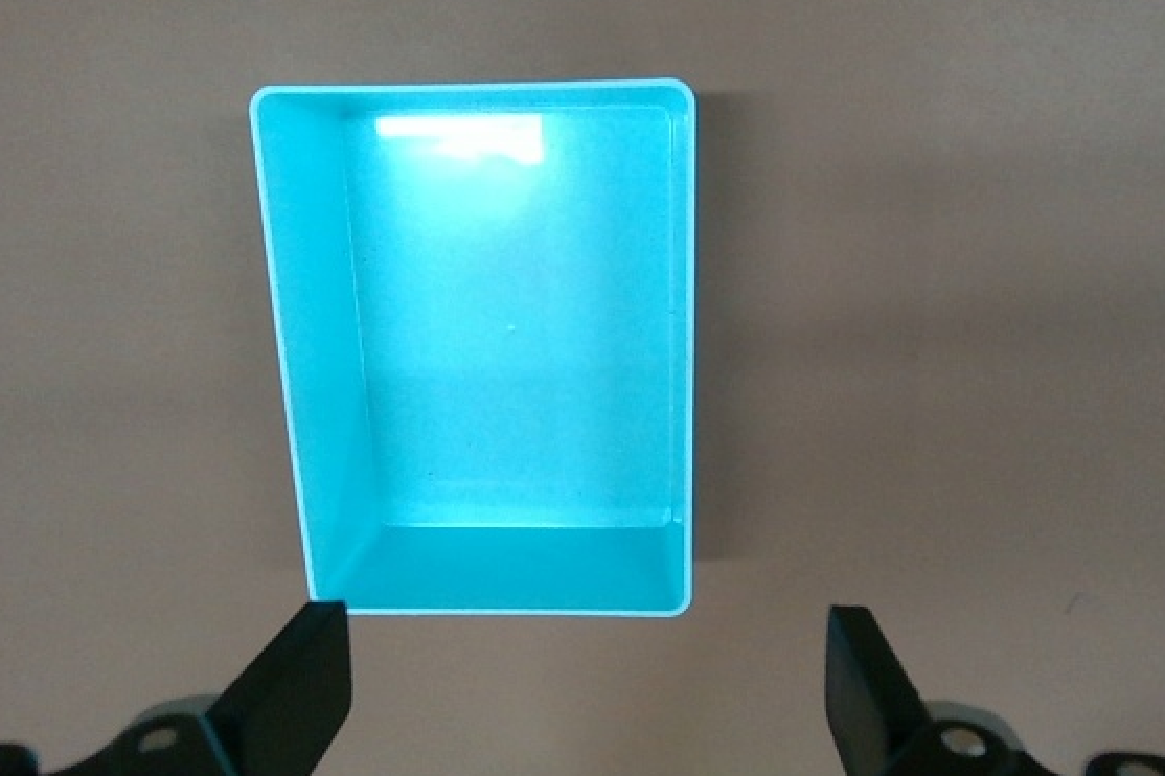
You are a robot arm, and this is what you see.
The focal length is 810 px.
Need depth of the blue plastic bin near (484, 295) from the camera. The blue plastic bin near (484, 295) sits about 564 millimeters away.
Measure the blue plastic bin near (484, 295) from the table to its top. It's 93 millimeters tall.
